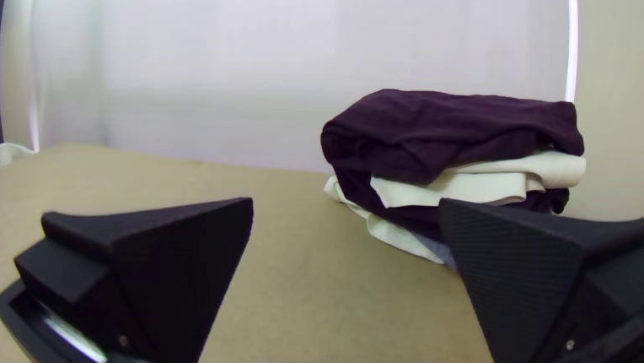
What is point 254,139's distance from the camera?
0.666 m

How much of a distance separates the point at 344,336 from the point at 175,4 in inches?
30.43

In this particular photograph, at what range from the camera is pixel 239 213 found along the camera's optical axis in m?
0.096

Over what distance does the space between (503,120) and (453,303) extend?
18.3cm

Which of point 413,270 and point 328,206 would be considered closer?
point 413,270

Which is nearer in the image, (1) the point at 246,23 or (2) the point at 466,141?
(2) the point at 466,141

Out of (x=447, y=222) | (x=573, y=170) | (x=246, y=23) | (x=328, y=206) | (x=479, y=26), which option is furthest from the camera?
(x=246, y=23)

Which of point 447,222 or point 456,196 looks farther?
point 456,196

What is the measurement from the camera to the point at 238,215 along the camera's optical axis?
95 millimetres

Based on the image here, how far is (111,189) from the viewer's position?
43.8 centimetres

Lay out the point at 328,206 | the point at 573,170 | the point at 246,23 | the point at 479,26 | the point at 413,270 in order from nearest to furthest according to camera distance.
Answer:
1. the point at 573,170
2. the point at 413,270
3. the point at 328,206
4. the point at 479,26
5. the point at 246,23

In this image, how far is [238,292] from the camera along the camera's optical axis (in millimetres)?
265

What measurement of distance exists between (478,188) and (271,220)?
26.9 centimetres

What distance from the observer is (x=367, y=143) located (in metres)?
0.335

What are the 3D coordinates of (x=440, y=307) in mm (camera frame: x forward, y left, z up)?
(241, -107, -125)

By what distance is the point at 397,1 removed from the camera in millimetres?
508

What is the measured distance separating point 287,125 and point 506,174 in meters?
0.499

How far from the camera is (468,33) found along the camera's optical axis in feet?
1.668

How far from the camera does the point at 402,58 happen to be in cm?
55.5

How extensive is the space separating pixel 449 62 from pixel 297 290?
53.9 cm

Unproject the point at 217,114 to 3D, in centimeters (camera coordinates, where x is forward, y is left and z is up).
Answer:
(65.8, 25.5, 15.4)

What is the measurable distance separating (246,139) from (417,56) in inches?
17.09

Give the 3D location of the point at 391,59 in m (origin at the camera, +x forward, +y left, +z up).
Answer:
(0.559, -0.145, 0.255)
